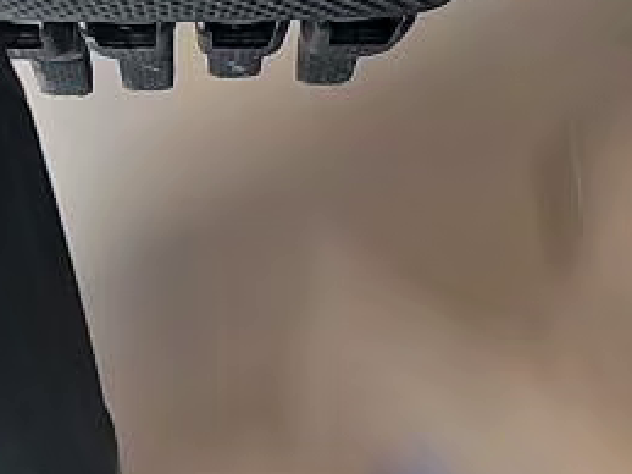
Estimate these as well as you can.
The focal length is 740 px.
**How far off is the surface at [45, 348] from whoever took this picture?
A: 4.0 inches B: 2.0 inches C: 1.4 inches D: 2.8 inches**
B

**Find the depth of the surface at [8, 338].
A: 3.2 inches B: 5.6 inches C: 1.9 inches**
C

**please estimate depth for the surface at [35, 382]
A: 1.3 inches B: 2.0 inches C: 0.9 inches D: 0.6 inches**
B

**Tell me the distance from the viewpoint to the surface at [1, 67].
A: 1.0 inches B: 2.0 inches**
B

